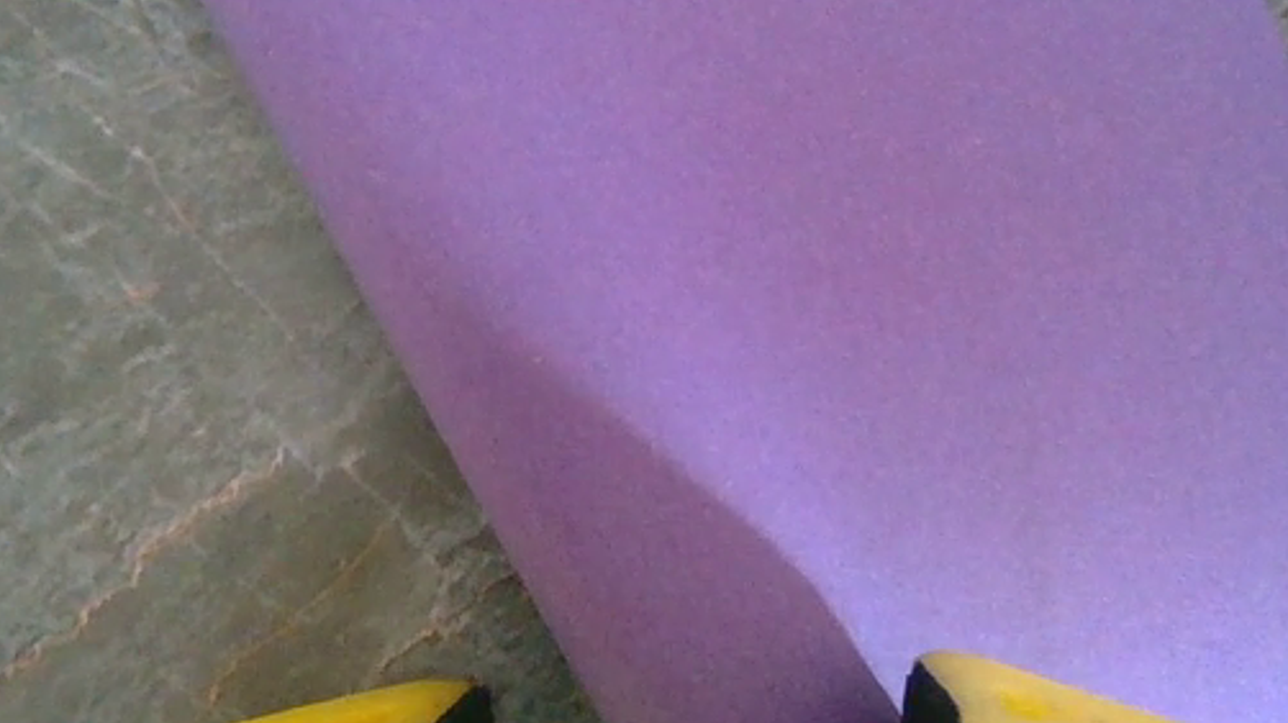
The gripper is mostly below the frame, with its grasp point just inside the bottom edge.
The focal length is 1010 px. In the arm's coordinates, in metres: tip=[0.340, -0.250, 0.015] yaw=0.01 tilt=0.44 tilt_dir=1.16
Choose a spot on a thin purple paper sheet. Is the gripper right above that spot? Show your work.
Thin purple paper sheet: pixel (788, 111)
Going straight down, the gripper lands at: (672, 710)
Offset right in the picture ≈ 0.012 m
Offset up in the picture ≈ 0.055 m
Picture right, in the arm's axes = (cos(yaw), sin(yaw)) = (cos(0.01), sin(0.01)) = (1.000, 0.010)
Picture up, in the arm's axes = (-sin(yaw), cos(yaw)) = (-0.010, 1.000)
Move = offset right · picture right + offset up · picture up = 0.012 · (1.000, 0.010) + 0.055 · (-0.010, 1.000) = (0.011, 0.055) m
New position = tip + move = (0.340, -0.250) + (0.011, 0.055) = (0.351, -0.195) m
Distance to move = √(0.011² + 0.055²) = 0.056 m
Lined up (within 0.02 m)? 0.056 ≥ 0.02, so no
